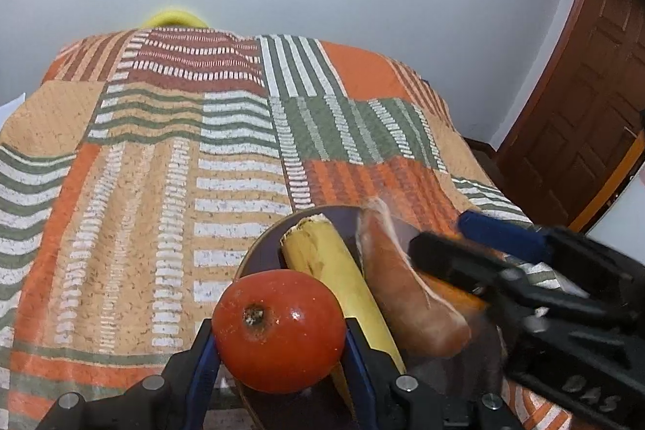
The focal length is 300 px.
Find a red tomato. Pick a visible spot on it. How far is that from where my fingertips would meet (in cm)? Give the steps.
Where the fingertips would meet: at (283, 327), depth ≈ 13.1 cm
Red tomato: at (277, 323), depth ≈ 9.2 cm
Ahead = object depth − fingertip depth = 9.2 − 13.1 = -3.9 cm
Right of the fingertips ≈ -0.2 cm
Down from the fingertips ≈ -1.2 cm
Distance = √(ahead² + right² + down²) = √((-3.9)² + (-0.2)² + (-1.2)²) = 4.1 cm
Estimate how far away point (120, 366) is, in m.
0.131
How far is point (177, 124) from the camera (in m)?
0.260
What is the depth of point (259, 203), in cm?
22.4
